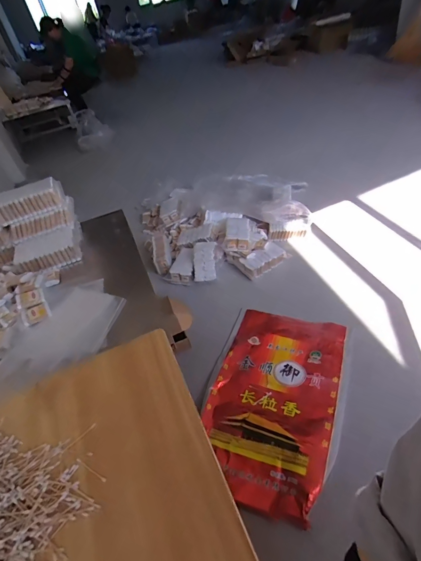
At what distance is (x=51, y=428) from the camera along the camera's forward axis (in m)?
0.606

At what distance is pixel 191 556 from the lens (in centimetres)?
43.9

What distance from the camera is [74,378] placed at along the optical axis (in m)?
0.663

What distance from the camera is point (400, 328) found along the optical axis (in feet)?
3.975

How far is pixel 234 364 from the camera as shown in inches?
49.60

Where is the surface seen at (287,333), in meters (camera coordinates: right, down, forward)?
(0.317, 0.217, 1.327)

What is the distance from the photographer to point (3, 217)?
44.57 inches

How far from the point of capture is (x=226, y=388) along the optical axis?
3.903 ft

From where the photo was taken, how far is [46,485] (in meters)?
0.535

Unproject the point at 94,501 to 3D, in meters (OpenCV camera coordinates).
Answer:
(-0.184, 0.352, 0.515)

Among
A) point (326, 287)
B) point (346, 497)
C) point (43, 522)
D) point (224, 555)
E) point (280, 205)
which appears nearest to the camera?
point (224, 555)

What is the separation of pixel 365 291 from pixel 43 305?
4.080ft

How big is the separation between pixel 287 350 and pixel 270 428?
12.28 inches

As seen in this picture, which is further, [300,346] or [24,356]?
[300,346]

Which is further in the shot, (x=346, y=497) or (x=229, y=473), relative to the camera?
(x=229, y=473)

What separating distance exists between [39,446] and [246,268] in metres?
1.166

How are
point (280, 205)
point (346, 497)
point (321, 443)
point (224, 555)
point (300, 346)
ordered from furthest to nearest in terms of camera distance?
1. point (280, 205)
2. point (300, 346)
3. point (321, 443)
4. point (346, 497)
5. point (224, 555)

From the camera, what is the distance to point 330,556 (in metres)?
0.785

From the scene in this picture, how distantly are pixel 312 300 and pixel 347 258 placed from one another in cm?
30.3

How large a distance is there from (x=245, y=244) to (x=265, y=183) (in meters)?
0.701

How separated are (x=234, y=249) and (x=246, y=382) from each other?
70.3 cm

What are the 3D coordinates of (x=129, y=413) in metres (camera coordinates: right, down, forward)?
(-0.152, 0.252, 0.613)

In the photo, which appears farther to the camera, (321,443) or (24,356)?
(321,443)
